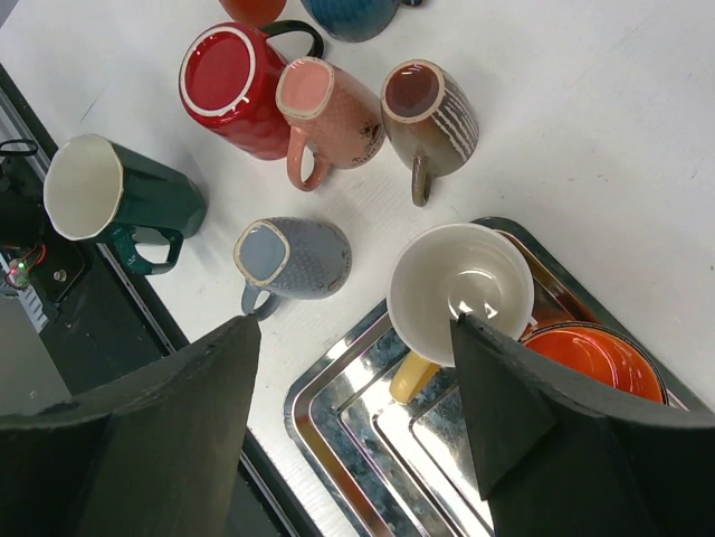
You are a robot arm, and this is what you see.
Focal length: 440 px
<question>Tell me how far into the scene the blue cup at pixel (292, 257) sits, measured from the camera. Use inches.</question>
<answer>~11.8 inches</answer>
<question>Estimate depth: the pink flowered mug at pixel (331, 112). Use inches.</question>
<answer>~11.9 inches</answer>
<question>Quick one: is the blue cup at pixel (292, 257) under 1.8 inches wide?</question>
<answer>no</answer>
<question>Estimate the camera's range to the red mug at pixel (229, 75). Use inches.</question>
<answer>~12.8 inches</answer>
